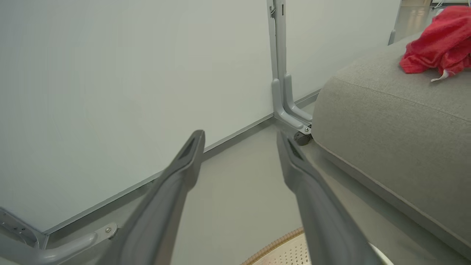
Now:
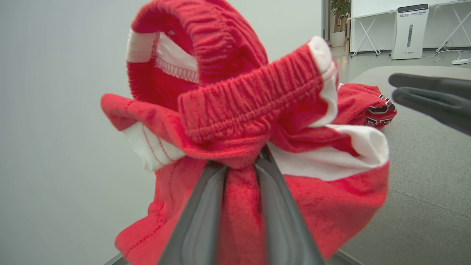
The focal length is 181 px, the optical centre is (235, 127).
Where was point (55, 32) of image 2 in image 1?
out of view
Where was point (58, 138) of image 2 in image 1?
[125, 46]
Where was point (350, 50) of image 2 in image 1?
[432, 0]
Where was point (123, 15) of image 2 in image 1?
out of view
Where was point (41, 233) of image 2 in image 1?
[111, 135]
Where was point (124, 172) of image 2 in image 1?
[181, 92]
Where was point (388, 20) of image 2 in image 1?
out of view
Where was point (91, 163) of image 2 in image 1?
[152, 76]
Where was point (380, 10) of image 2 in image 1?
out of view
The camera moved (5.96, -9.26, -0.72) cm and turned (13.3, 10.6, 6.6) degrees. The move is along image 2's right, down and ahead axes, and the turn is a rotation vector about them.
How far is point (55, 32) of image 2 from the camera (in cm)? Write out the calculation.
Same point in image 1: out of view, so can't triangulate
Estimated depth: about 38.2 cm
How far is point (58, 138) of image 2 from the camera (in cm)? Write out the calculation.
Same point in image 1: (125, 46)
Lens distortion: too large to triangulate
Estimated depth: about 42.3 cm
